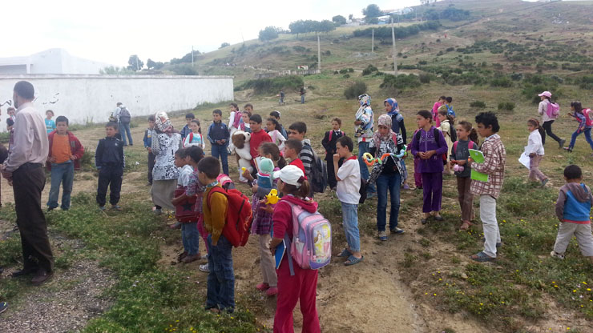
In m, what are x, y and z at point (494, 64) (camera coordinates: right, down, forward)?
(18.41, -9.52, 36.38)

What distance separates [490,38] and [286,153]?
254 feet

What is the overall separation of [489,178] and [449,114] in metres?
3.69

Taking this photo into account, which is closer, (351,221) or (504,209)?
(351,221)

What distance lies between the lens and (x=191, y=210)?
5141mm

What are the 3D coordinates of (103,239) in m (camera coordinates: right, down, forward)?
(-2.83, 1.08, 5.73)

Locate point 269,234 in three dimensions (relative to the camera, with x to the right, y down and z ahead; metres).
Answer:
(-0.32, 0.81, 4.63)

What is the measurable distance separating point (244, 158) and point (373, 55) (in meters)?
64.5

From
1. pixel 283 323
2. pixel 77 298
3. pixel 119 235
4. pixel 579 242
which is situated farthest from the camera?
pixel 119 235

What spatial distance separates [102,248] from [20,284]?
125cm

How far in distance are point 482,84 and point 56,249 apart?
83.3 feet

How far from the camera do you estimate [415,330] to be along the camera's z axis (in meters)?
4.18

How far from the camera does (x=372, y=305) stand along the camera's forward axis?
464 centimetres

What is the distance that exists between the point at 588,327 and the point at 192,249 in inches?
186

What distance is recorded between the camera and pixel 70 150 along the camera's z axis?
7.02 metres

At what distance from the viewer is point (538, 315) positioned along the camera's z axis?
412cm

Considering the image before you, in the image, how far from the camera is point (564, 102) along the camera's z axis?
19672mm

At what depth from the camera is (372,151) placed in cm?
618

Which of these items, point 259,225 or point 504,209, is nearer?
point 259,225

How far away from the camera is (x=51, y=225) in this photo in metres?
6.12

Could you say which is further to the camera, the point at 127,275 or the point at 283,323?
the point at 127,275

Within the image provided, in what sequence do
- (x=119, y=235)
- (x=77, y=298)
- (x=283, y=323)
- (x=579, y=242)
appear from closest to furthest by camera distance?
(x=283, y=323), (x=77, y=298), (x=579, y=242), (x=119, y=235)

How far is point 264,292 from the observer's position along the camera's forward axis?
15.9 feet
